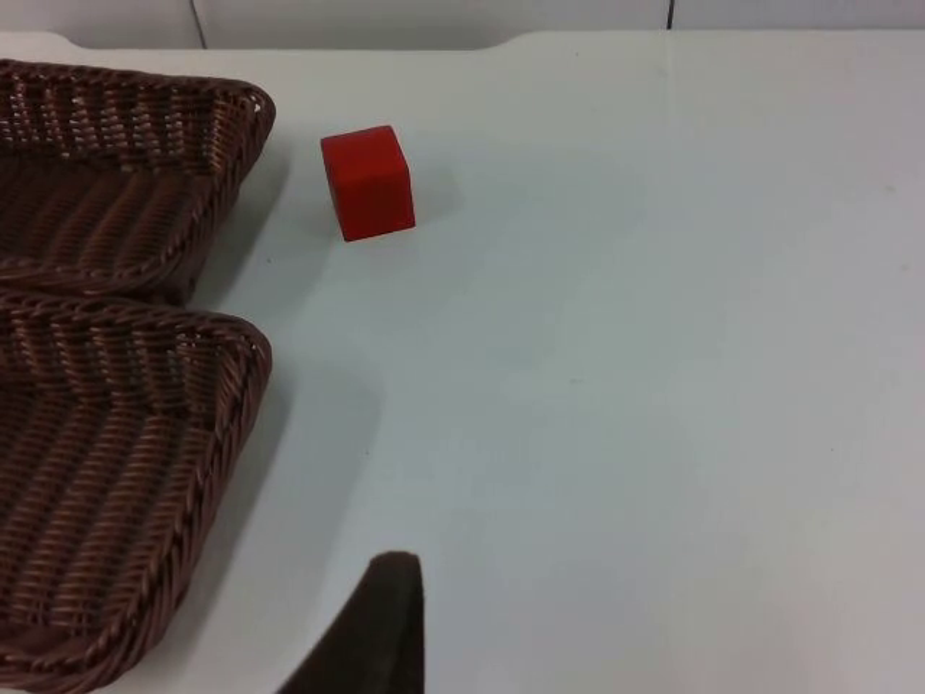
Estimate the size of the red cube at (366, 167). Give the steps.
Actual size ≈ 6.7 cm
Opposite edges: (359, 131), (381, 234)
Size in pixels = √((381 − 359)² + (234 − 131)²) = 105 px
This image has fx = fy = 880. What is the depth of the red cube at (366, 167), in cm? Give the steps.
Depth = focal length × actual size / size in pixels = 880 × 6.7 / 105 = 56.2 cm
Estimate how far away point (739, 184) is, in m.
0.595
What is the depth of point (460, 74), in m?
0.702
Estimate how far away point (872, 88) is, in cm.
65.7
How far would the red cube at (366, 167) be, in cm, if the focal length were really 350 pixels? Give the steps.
Depth = focal length × actual size / size in pixels = 350 × 6.7 / 105 = 22.3 cm
